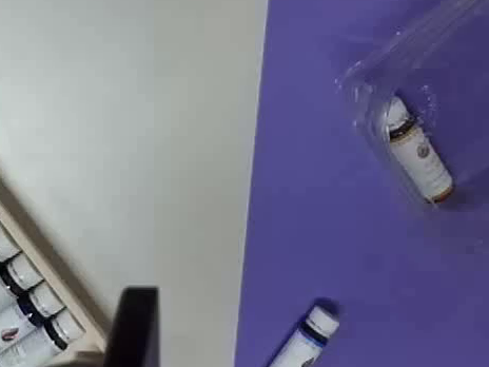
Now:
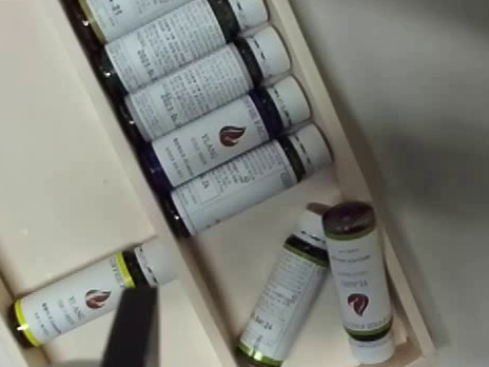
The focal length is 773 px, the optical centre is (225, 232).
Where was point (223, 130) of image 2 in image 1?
[2, 332]
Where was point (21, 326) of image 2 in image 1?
out of view
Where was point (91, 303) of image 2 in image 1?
out of view
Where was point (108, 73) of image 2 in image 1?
out of view
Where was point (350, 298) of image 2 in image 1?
out of view
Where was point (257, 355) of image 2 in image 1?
out of view
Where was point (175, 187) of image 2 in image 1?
out of view
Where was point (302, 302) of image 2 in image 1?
out of view
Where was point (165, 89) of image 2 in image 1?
out of view
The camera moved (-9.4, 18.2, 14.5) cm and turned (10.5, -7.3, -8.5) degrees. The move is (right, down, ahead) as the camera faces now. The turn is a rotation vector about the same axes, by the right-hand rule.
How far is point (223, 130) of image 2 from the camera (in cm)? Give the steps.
Match in image 1: (2, 332)
Lens distortion: small
Corrected for the turn = (2, 332) rotated by (-10.5, 7.3, 8.5) degrees = (76, 448)
Disparity in y = 448 − 130 = 318 px
Pixels from centre = 448 − 232 = 216 px
Depth = (focal length × move down − pixels from centre × move ahead) ÷ disparity = (773 × 18.2 − 216 × 14.5) ÷ 318 = (14068.6 − 3132) ÷ 318 = 10936.6 ÷ 318 = 34.4 cm
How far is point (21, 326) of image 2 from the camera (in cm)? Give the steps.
Match in image 1: out of view, so can't triangulate
Estimated depth ≈ 35.5 cm
